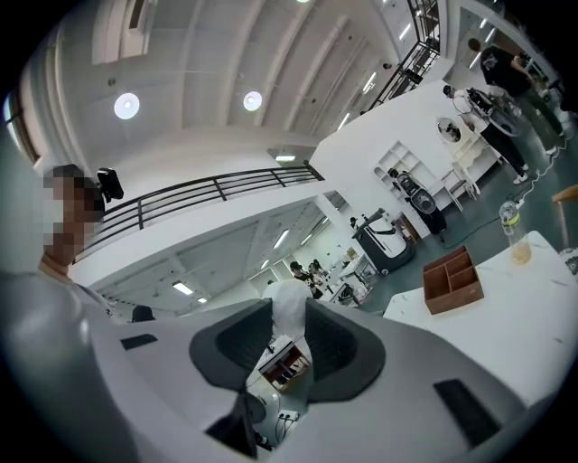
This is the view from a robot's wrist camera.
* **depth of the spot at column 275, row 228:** 4.08 m.
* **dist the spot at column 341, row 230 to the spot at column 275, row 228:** 1.93 m.
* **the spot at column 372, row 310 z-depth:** 1.73 m.
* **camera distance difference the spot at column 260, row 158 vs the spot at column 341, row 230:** 0.60 m.
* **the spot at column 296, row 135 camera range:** 5.41 m.
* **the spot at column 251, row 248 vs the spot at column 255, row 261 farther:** The spot at column 255, row 261.
